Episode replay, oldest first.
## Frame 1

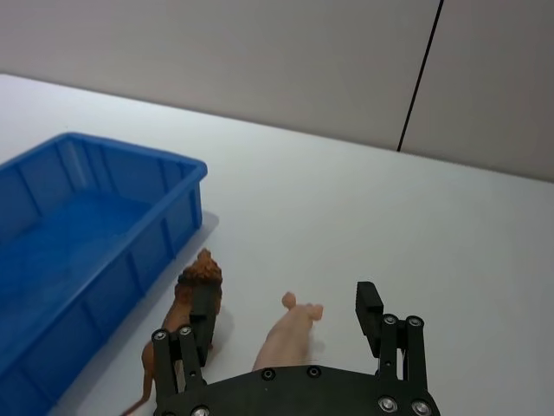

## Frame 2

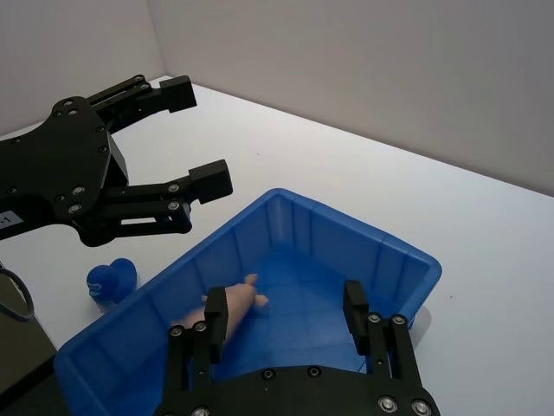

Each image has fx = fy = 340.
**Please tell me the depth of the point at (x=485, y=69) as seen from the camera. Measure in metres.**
about 0.399 m

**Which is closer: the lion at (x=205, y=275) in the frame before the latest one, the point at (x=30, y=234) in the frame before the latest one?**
the lion at (x=205, y=275) in the frame before the latest one

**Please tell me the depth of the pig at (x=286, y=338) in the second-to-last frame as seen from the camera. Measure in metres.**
about 0.220 m

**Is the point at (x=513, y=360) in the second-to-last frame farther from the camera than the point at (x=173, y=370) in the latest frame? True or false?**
true

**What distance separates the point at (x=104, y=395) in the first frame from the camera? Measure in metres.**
about 0.229 m

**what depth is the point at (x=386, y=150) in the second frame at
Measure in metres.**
about 0.521 m

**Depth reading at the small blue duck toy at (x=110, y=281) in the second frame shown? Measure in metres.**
about 0.327 m

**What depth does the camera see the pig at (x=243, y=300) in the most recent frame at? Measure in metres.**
about 0.308 m

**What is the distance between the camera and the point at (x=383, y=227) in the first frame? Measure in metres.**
about 0.380 m

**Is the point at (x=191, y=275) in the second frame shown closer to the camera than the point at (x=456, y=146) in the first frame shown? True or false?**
true

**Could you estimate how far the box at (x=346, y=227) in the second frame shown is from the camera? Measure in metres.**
about 0.310 m

